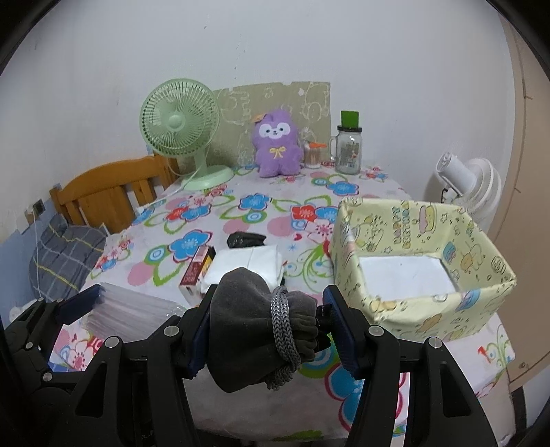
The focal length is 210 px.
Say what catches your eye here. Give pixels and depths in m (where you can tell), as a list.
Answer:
- white fan [471, 189]
- yellow open box [422, 271]: 0.245 m
- dark grey pouch [254, 324]: 0.083 m

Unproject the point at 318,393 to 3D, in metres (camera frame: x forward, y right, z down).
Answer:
(0.155, 0.043, 0.148)

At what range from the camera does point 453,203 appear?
564 mm

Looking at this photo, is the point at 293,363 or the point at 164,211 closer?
the point at 293,363

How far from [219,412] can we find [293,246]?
256mm

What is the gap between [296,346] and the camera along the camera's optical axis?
79mm

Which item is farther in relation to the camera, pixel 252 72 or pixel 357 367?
pixel 252 72

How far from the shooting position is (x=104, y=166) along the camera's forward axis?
0.66 meters

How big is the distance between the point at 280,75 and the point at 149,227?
0.58 metres

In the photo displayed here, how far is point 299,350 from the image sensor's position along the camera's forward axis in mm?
80

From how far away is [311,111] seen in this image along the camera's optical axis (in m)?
0.59

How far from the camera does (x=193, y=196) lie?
541 millimetres

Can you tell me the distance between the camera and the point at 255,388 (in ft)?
0.54

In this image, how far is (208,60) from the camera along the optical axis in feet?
1.60

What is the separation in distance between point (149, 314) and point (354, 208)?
238mm

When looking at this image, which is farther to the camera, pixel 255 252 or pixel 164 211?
pixel 164 211

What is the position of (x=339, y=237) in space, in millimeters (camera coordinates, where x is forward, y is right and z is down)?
(227, 73, 2)

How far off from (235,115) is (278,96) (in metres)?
0.15
